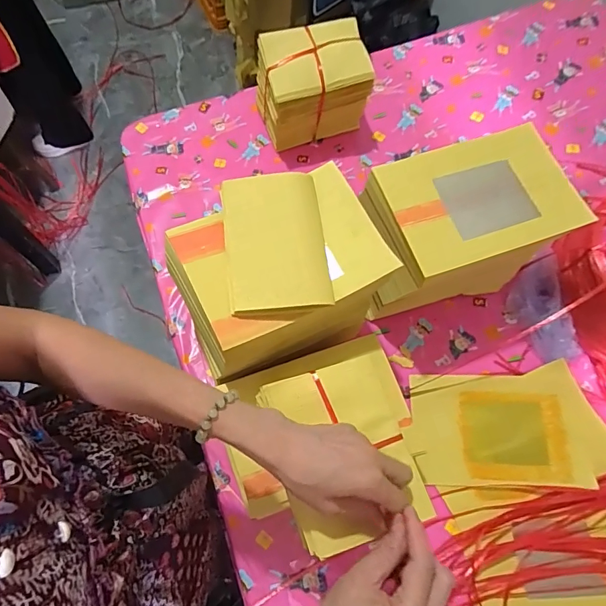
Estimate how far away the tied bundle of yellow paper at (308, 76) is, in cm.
74.3
